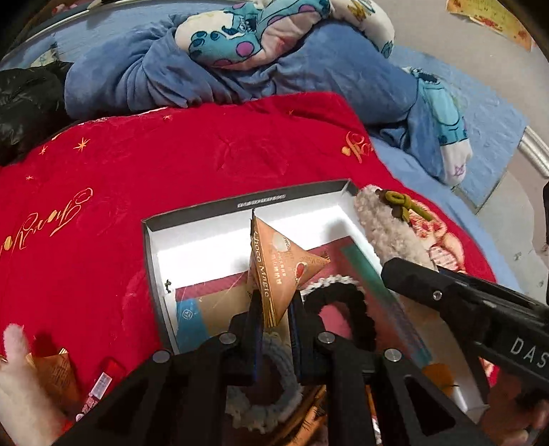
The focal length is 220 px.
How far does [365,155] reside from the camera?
0.360 metres

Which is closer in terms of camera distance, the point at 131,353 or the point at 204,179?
the point at 131,353

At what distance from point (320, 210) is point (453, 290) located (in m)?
0.165

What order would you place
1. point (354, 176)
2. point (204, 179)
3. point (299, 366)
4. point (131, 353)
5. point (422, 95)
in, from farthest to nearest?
point (422, 95)
point (354, 176)
point (204, 179)
point (131, 353)
point (299, 366)

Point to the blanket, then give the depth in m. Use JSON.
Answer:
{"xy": [95, 208], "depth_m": 0.189}

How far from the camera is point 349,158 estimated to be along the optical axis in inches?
13.49

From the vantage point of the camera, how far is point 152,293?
0.366ft

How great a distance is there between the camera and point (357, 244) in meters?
0.212

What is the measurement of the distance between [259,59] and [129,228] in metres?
0.441

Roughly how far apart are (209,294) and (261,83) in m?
0.477

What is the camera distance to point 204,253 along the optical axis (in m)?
0.167

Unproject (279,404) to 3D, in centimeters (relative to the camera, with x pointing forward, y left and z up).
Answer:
(9.4, -0.3, -10.5)

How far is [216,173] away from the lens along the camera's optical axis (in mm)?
259

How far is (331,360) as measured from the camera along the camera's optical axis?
0.064m

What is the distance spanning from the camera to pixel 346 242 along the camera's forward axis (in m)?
0.210

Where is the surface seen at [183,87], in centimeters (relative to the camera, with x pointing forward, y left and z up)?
(36.5, 18.9, 28.9)

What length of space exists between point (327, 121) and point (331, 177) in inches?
6.64

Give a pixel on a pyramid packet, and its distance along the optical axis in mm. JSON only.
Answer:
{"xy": [277, 268], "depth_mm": 99}

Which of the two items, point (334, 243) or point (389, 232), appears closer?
point (389, 232)
